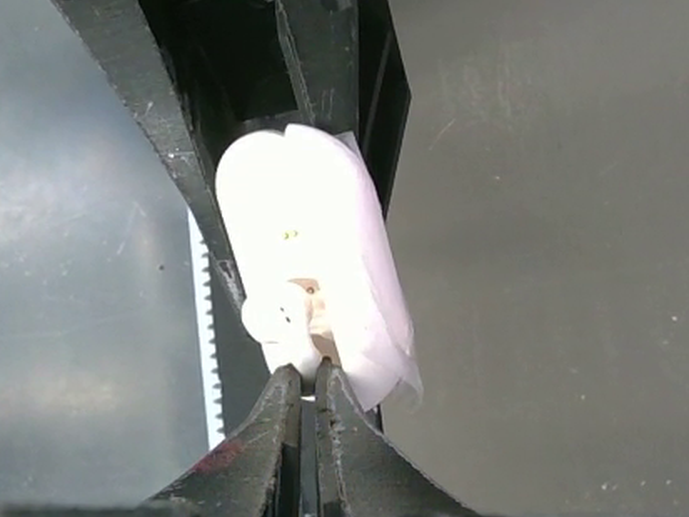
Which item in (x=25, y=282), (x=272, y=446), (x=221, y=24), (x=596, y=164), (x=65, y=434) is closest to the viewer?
(x=272, y=446)

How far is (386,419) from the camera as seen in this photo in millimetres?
442

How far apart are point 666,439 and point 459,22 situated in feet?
1.02

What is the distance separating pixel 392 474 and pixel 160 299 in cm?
44.4

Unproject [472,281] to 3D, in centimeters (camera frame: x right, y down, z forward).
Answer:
(8.6, 1.5, 44.2)

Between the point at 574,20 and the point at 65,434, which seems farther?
the point at 65,434

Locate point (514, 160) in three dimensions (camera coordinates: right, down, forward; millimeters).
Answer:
(115, -66, 448)

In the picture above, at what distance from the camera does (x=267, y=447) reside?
0.305 ft

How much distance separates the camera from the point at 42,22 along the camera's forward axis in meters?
0.58

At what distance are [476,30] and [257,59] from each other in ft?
1.06

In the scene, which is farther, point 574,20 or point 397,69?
point 574,20

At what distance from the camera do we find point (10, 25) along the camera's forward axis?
595 millimetres

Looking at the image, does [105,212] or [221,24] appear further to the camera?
[105,212]

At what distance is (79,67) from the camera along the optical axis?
56.3cm

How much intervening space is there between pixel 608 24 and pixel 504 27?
67 mm

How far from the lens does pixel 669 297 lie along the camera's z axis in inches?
15.96

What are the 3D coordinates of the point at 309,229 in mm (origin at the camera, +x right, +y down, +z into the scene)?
(-8, -6, 142)

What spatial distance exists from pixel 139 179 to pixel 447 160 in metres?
0.25

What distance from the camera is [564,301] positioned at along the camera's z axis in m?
0.42

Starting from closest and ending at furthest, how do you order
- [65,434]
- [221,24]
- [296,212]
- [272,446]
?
[272,446]
[296,212]
[221,24]
[65,434]

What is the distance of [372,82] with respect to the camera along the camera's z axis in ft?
0.55

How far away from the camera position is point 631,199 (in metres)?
0.42

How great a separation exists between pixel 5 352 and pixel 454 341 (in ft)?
1.22
